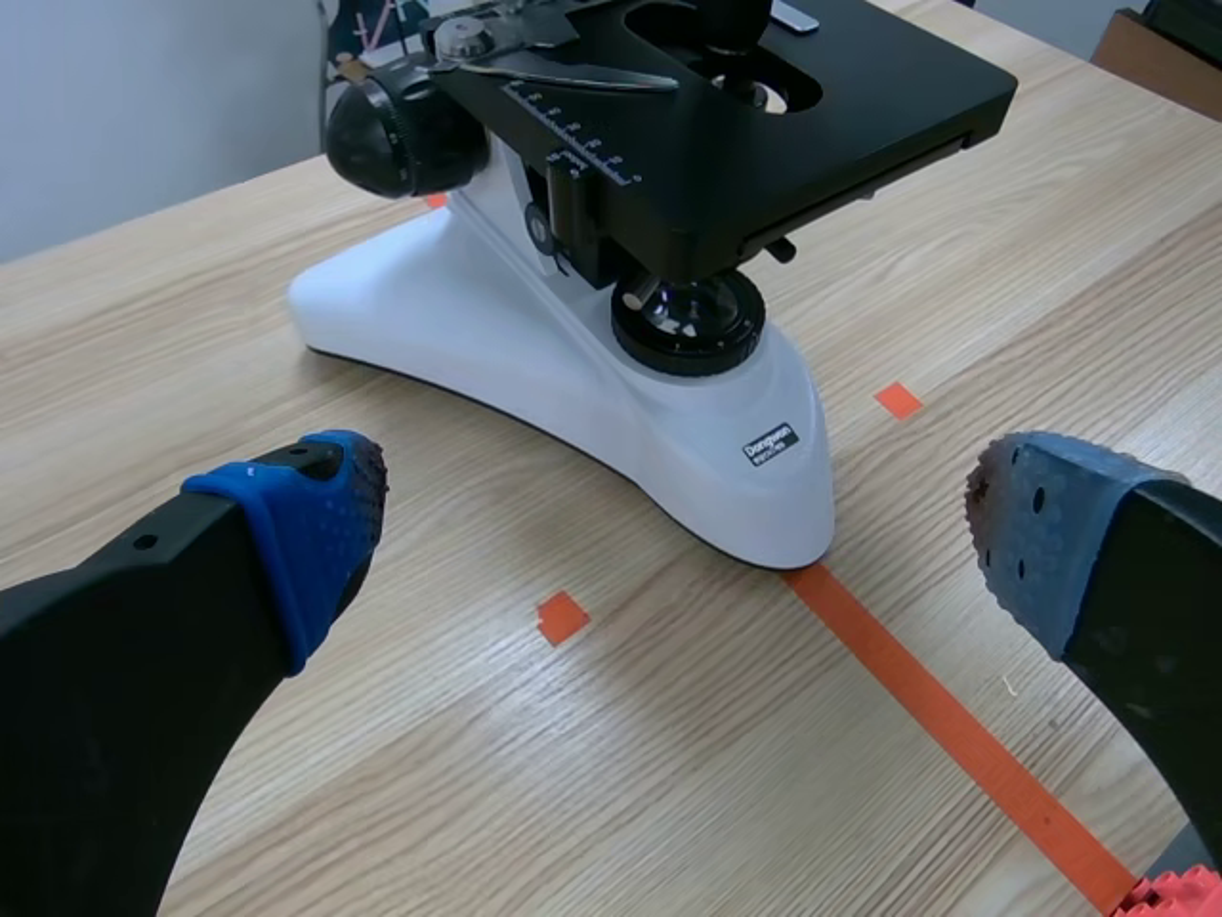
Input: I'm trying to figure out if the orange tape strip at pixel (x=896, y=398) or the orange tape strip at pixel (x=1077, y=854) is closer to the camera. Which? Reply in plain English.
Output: Going with the orange tape strip at pixel (x=1077, y=854).
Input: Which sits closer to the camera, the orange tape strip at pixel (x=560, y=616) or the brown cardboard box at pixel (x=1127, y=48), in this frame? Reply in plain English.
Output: The orange tape strip, it seems.
